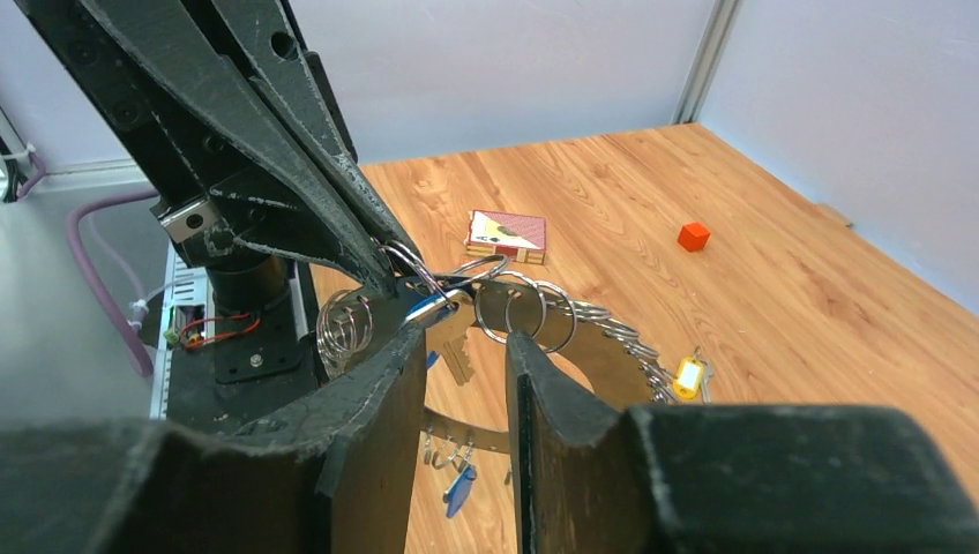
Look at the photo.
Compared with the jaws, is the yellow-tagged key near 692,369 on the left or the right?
Right
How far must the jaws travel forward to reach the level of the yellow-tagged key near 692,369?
6 in
